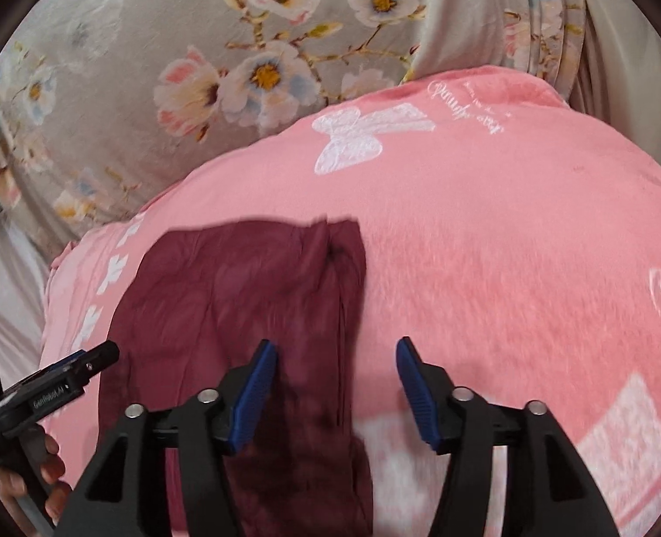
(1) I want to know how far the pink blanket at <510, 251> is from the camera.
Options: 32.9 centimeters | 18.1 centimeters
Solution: 18.1 centimeters
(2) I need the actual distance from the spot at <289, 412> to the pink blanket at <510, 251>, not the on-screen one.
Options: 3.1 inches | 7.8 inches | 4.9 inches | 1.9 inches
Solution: 7.8 inches
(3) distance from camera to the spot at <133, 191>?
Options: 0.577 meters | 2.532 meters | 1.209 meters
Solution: 0.577 meters
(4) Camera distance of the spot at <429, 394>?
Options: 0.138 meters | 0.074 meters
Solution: 0.074 meters
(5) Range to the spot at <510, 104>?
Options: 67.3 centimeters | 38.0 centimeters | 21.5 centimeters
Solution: 38.0 centimeters
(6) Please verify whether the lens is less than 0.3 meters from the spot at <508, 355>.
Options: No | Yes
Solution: Yes
